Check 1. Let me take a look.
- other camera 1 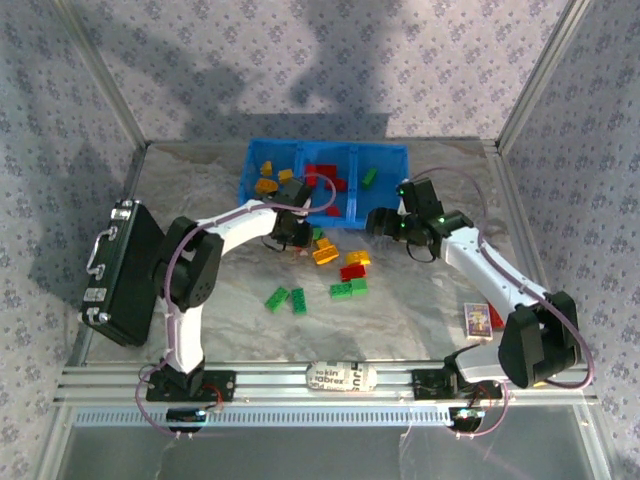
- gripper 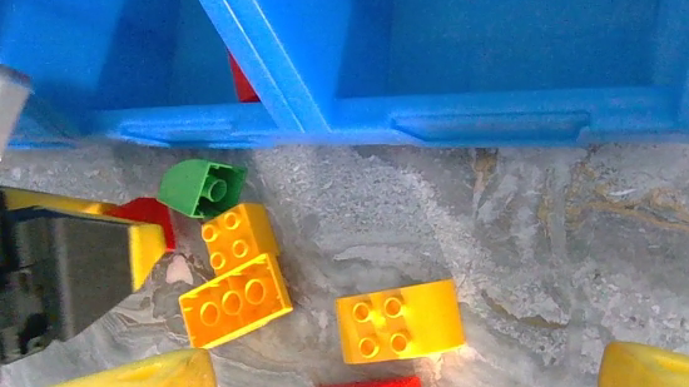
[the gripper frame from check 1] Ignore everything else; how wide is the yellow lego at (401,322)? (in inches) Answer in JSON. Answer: {"answer_in": 1.2}
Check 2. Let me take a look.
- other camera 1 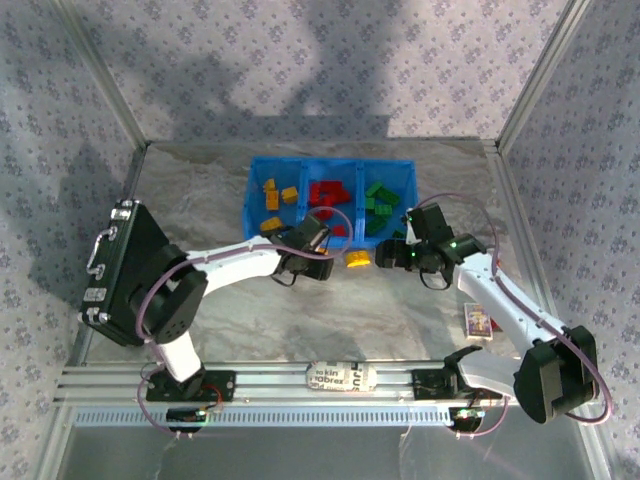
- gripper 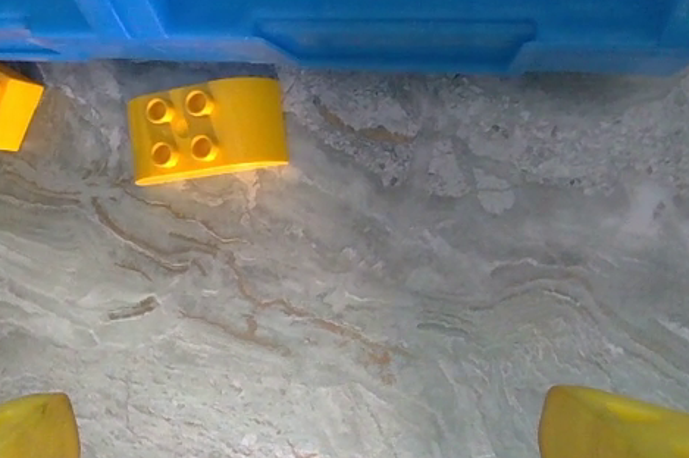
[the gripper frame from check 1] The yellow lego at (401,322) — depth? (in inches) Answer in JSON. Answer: {"answer_in": 8.8}
